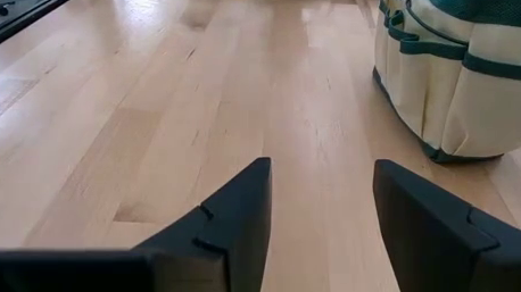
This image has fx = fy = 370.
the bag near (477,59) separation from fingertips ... 19 cm
